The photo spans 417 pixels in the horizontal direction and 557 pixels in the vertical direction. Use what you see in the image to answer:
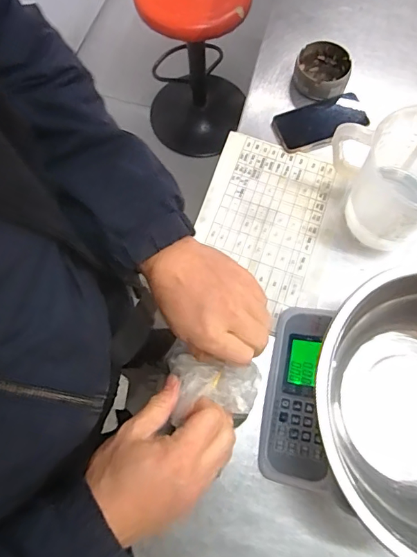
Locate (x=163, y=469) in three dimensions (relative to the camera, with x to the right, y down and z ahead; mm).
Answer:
(-31, 137, 384)

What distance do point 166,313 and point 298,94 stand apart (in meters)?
0.55

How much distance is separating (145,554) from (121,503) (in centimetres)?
29.2

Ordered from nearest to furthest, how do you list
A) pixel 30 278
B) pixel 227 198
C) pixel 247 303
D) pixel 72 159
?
pixel 30 278 → pixel 72 159 → pixel 247 303 → pixel 227 198

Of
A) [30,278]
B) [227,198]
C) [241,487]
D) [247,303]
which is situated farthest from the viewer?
[227,198]

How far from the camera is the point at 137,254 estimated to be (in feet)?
1.29

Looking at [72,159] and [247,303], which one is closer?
[72,159]

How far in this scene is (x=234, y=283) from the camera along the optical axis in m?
0.43

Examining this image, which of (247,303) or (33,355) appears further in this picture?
(247,303)

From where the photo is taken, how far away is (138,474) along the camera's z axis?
384 millimetres

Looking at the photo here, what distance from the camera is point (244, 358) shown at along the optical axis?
16.95 inches

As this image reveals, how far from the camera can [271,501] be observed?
63.1 centimetres

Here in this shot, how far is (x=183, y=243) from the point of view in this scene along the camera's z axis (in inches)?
17.23

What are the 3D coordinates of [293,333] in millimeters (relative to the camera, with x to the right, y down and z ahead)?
(123, 65, 659)

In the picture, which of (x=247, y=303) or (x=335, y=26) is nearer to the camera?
(x=247, y=303)

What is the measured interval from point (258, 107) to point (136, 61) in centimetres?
92.2

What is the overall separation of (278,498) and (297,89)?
637 mm

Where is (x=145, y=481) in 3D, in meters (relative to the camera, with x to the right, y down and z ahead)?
(-0.045, 0.144, 0.383)

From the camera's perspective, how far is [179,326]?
42.1 centimetres

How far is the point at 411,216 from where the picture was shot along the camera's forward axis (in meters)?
0.54

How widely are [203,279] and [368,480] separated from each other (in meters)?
0.29

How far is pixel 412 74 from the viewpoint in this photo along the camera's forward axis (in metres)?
0.79

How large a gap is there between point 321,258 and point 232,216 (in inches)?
6.18
